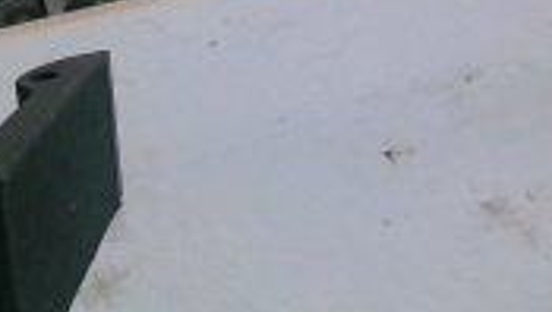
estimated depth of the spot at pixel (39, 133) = 80mm
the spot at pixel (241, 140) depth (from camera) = 307mm
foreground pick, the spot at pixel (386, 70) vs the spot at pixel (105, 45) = the spot at pixel (386, 70)
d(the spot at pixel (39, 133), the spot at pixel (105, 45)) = 345mm
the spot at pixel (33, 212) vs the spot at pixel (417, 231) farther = the spot at pixel (417, 231)
